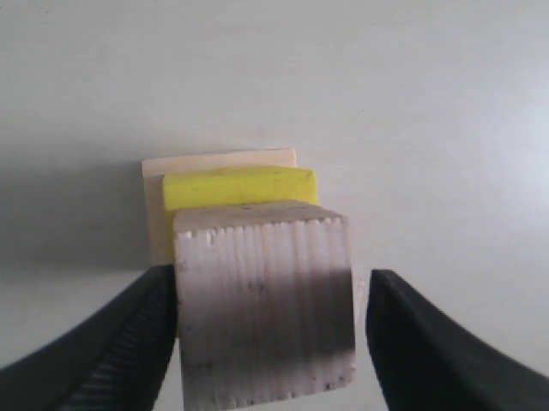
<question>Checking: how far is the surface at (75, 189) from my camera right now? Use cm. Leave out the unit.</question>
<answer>27.6</answer>
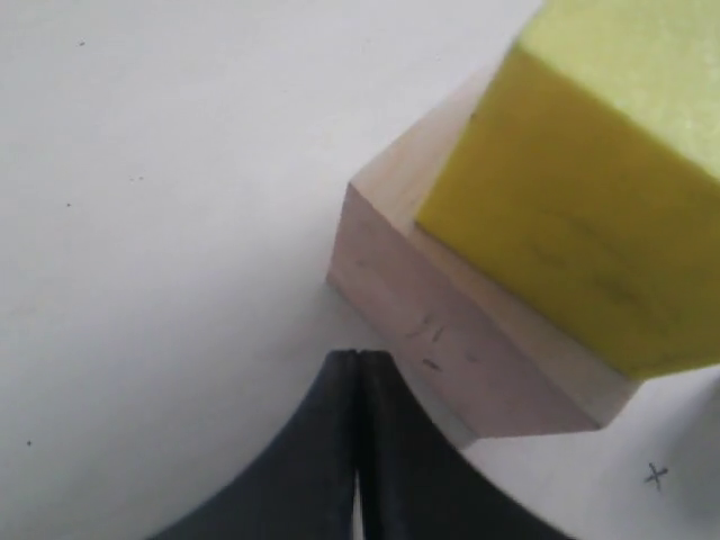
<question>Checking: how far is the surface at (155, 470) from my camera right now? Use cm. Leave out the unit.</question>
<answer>17.3</answer>
